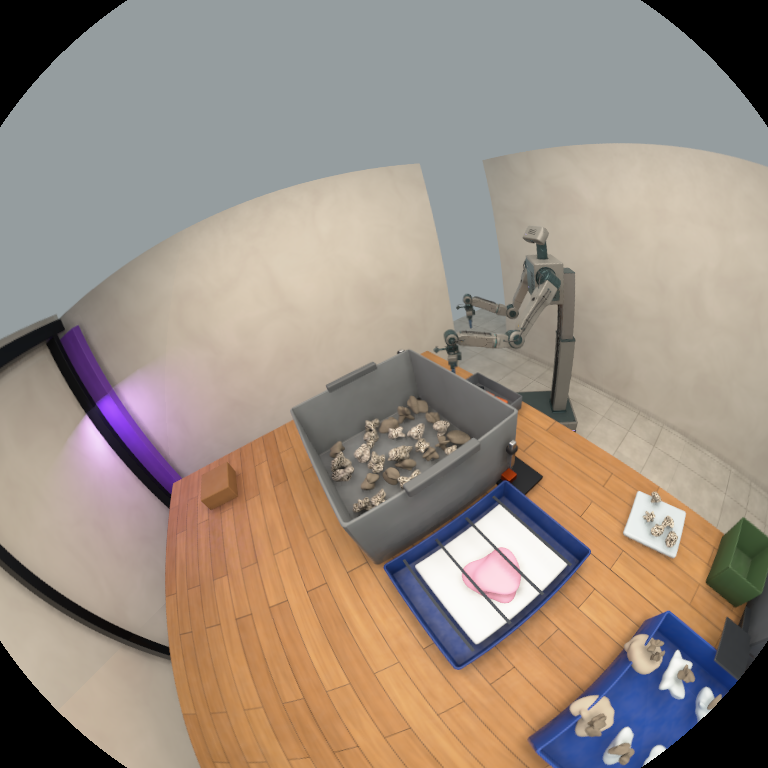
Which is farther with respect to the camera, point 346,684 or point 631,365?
point 631,365

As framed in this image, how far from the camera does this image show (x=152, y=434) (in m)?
1.662

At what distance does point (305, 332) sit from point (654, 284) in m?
2.829

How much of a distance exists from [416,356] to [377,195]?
1.345 metres

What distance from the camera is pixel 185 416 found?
177.0cm

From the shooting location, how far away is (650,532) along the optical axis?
2.076 feet

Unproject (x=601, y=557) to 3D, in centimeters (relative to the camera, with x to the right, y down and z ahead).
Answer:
(83.5, 66.6, 68.8)

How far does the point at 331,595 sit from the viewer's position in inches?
34.93

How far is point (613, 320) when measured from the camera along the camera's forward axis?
187.0cm

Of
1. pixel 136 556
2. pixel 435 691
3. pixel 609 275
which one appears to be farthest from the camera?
pixel 609 275

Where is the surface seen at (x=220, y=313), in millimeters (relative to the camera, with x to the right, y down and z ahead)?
(-1127, -486, 1651)

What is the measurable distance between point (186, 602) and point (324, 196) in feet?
8.708

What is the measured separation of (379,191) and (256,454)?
2152 millimetres

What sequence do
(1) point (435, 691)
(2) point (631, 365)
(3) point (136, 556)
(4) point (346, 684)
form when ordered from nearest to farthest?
(1) point (435, 691), (4) point (346, 684), (3) point (136, 556), (2) point (631, 365)

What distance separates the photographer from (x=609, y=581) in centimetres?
59.6

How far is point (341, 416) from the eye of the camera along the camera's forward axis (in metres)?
1.559

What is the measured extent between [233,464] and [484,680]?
1893 mm

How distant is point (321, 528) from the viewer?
1.180 m

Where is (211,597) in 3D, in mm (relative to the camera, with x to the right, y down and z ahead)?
(-846, 1048, 893)

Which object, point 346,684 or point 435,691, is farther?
point 346,684

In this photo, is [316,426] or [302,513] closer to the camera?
[302,513]

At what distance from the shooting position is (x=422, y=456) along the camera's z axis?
1.370 metres

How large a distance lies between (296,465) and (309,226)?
1.606 m
